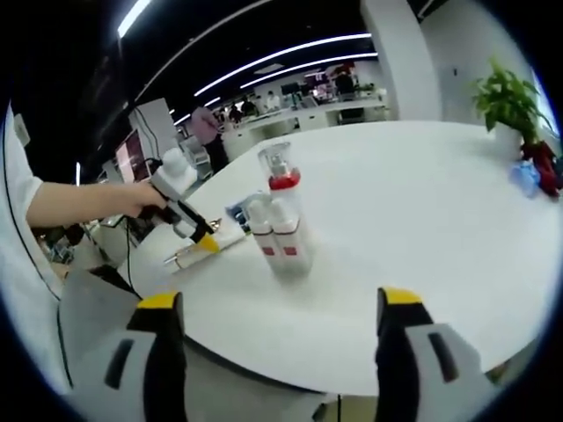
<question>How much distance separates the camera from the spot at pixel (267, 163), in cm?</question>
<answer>21.7 centimeters</answer>
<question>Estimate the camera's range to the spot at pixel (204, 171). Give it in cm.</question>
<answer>349.0 centimeters</answer>
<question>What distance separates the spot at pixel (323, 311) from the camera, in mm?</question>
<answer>192 millimeters</answer>
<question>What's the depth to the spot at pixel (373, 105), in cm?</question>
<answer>192.3 centimeters</answer>
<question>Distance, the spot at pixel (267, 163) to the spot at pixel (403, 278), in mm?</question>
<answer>225 millimeters</answer>
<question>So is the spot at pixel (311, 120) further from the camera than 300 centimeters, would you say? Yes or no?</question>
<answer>No</answer>
